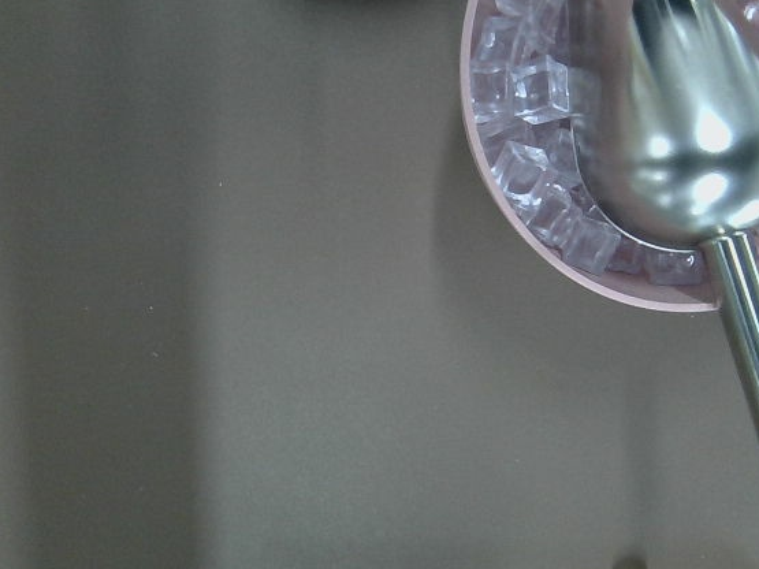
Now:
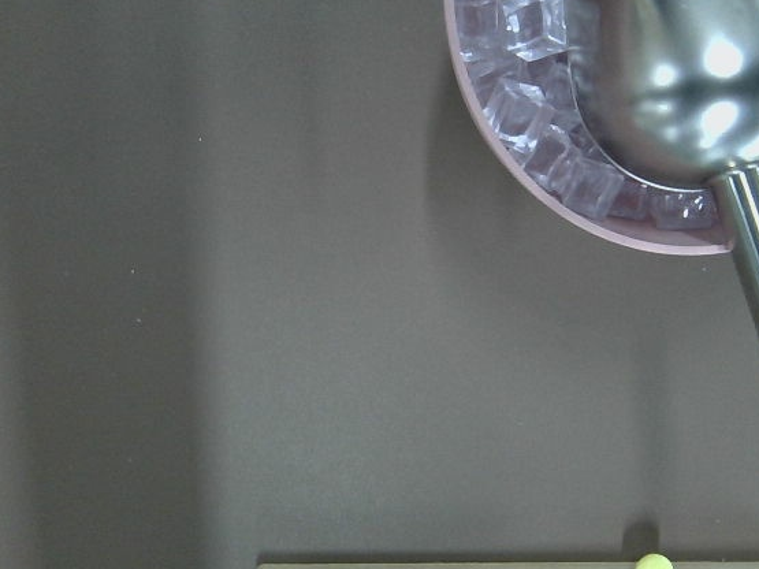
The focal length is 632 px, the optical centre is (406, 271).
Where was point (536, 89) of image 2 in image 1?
[541, 152]
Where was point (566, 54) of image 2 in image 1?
[569, 119]
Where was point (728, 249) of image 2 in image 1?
[716, 307]
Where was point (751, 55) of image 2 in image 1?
[739, 133]
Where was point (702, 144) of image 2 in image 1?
[693, 211]
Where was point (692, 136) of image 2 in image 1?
[685, 203]
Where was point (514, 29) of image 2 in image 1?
[522, 95]
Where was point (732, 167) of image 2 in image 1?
[721, 233]
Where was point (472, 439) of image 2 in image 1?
[470, 474]
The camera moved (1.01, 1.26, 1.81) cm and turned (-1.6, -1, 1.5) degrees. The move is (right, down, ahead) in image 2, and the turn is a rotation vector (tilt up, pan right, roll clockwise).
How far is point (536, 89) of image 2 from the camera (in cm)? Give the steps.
In image 1: (541, 152)
Lens distortion: small
Corrected for the turn = (541, 152) rotated by (1.6, 1, -1.5) degrees = (550, 129)
Disparity in y = 129 - 89 = 40 px
Pixels from centre = 129 - 271 = -142 px
Depth = (focal length × move down - pixels from centre × move ahead) / disparity = (632 × 1.26 - (-142) × 1.81) / 40 = (796.32 - (-257.02)) / 40 = 1053.34 / 40 = 26.3 cm
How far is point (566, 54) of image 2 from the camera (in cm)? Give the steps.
In image 1: (569, 119)
Lens distortion: small
Corrected for the turn = (569, 119) rotated by (1.6, 1, -1.5) degrees = (578, 95)
Disparity in y = 95 - 54 = 41 px
Pixels from centre = 95 - 271 = -176 px
Depth = (focal length × move down - pixels from centre × move ahead) / disparity = (632 × 1.26 - (-176) × 1.81) / 41 = (796.32 - (-318.56)) / 41 = 1114.88 / 41 = 27.2 cm
